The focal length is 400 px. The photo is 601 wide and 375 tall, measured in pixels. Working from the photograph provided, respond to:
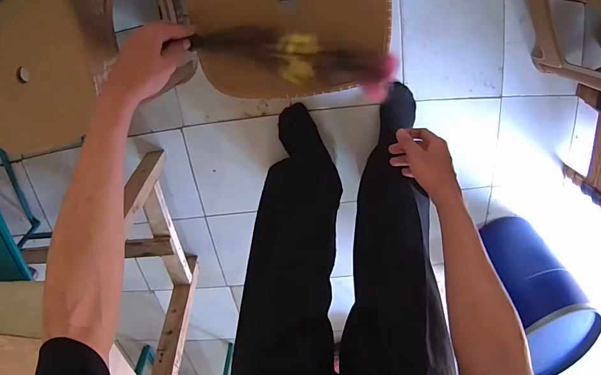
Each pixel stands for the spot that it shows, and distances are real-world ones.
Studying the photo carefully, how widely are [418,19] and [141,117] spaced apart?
79.1 cm

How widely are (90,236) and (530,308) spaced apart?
3.208 feet

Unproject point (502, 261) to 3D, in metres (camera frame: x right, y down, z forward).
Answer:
(0.590, 0.216, 1.031)

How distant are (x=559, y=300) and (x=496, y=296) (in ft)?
2.223

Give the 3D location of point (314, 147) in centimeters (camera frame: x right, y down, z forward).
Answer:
(3.6, -10.2, 100.8)

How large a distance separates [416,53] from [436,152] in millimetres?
495

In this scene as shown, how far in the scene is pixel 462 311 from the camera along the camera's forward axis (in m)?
0.384

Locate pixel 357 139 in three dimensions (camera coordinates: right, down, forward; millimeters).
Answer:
(152, -129, 1046)

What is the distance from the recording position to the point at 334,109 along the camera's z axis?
40.91 inches

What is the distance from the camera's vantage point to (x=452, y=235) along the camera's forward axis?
1.483 ft

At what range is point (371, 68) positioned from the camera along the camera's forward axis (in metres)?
0.508

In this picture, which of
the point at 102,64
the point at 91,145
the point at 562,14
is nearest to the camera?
the point at 91,145

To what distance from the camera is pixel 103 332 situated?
304mm

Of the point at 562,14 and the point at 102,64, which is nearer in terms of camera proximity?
the point at 102,64

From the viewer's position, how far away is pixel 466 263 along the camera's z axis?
1.336 ft

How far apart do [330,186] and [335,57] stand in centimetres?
48.5

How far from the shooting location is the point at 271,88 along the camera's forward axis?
53.8 cm

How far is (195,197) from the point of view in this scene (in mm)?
1149

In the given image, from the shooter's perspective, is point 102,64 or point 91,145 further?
point 102,64

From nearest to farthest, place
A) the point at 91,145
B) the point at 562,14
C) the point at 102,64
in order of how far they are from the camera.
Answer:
1. the point at 91,145
2. the point at 102,64
3. the point at 562,14

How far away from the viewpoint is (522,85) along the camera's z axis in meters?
0.966

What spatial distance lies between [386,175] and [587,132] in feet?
2.254

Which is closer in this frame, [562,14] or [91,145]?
[91,145]
